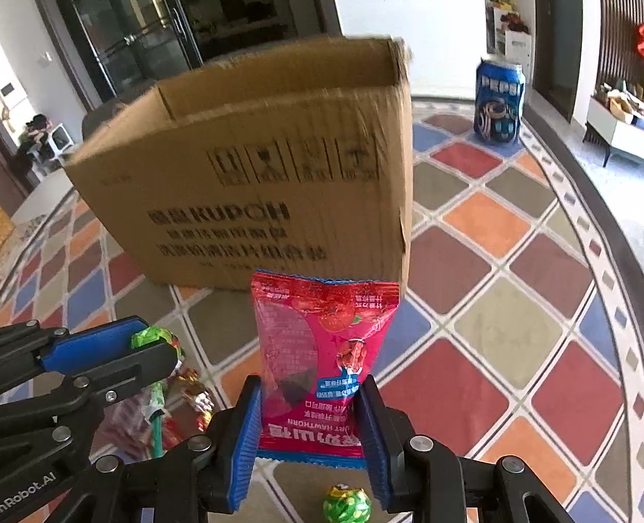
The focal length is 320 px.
The estimated depth of the Pepsi can seen at [498, 101] from the camera is 29.6 centimetres.
The spot at [330, 364] has a depth from the camera of 10.4 centimetres.
Seen from the camera, the pink hawthorn snack bag seen at [320, 355] lies at a depth of 10.5 centimetres.
Measured from the camera, the spot at [63, 357] is 10.7 centimetres away.
The spot at [325, 309] sits 10.8 centimetres from the camera.
Seen from the camera, the spot at [523, 268] lies at a depth of 22.0 centimetres.
